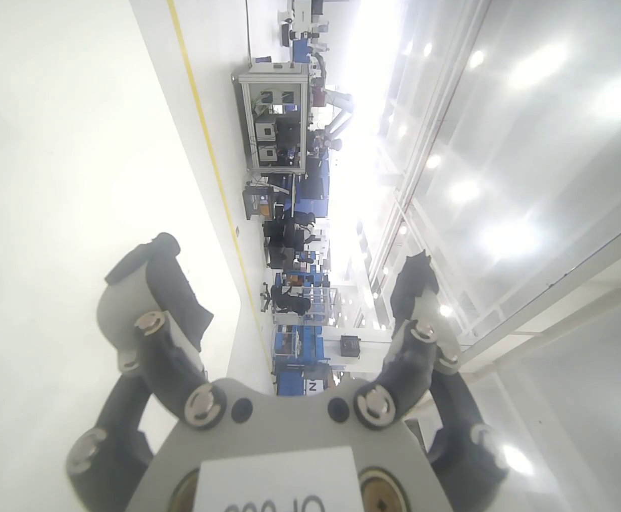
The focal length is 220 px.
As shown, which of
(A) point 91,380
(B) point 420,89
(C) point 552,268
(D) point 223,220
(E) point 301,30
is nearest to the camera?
(A) point 91,380

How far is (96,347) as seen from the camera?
10.90 inches

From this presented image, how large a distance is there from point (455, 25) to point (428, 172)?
3.35 m

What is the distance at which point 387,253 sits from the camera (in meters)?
8.43

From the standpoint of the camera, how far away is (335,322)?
8.00 m

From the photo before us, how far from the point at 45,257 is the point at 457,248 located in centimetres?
730.6

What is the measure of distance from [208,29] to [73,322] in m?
2.83

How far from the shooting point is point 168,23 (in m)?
1.40

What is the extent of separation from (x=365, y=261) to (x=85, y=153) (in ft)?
28.82

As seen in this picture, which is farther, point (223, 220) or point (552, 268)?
point (552, 268)

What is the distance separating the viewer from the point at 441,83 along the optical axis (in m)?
6.03

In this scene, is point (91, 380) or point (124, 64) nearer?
point (91, 380)

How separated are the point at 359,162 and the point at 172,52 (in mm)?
6594

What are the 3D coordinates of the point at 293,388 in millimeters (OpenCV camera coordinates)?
(-517, 3732, 6410)

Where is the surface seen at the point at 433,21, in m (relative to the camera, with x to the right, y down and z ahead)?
(3.257, -6.282, 6.074)

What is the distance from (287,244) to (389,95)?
19.946 ft

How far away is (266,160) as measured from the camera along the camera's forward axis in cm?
337.5

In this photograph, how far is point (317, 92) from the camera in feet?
10.43

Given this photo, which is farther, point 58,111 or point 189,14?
point 189,14

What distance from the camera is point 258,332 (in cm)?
458.1

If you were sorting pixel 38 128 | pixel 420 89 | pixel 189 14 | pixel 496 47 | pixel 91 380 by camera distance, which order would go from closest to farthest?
pixel 38 128, pixel 91 380, pixel 189 14, pixel 496 47, pixel 420 89

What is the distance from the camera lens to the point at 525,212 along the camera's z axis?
4.73m

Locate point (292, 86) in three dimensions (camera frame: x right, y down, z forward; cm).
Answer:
(-23.3, -212.7, 275.2)
